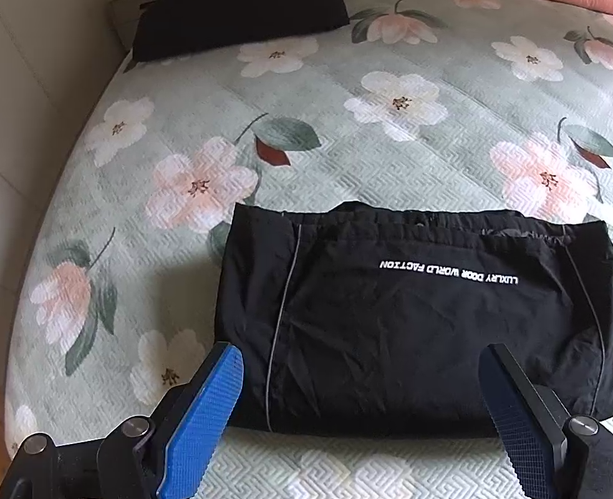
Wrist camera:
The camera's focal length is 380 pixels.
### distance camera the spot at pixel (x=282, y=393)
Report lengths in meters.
0.406 meters

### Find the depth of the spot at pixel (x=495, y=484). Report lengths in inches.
15.4 inches

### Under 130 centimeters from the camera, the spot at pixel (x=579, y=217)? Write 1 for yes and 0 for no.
1

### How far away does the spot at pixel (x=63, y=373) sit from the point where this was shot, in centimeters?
53.6 centimeters

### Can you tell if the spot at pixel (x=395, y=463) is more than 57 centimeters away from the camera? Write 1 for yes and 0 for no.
0

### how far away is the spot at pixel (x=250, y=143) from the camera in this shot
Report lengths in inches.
27.5 inches

